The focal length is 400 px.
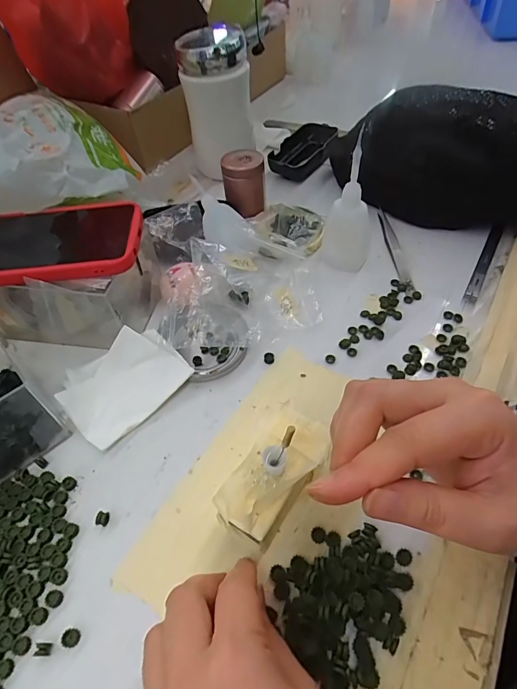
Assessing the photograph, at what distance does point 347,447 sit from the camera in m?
0.17

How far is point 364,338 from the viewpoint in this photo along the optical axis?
335 millimetres

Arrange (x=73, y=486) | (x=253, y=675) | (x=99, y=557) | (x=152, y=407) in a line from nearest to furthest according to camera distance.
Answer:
1. (x=253, y=675)
2. (x=99, y=557)
3. (x=73, y=486)
4. (x=152, y=407)

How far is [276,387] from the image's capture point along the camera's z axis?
312 mm

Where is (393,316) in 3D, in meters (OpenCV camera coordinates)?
(0.118, -0.024, 0.346)

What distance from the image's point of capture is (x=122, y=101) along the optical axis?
18.89 inches

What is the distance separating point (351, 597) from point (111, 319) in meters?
0.25

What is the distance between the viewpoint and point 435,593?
0.724 ft

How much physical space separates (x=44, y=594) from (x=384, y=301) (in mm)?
327

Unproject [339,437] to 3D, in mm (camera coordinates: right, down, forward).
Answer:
(36, 42, 176)

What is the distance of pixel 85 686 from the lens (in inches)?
8.17

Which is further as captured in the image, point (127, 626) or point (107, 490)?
point (107, 490)

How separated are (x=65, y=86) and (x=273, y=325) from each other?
0.40 metres

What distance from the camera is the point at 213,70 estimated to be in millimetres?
422

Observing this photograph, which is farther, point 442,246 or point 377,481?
point 442,246

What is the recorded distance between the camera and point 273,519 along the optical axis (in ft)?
0.73

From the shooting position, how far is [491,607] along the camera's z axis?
0.707 feet

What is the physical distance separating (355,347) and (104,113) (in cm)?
41.2

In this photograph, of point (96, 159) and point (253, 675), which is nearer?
point (253, 675)

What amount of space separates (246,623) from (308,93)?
0.83 metres

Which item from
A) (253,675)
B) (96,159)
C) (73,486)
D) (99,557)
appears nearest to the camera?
(253,675)

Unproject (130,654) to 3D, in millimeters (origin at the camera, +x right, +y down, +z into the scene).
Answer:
(-70, 169, 215)

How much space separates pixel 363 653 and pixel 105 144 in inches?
18.48
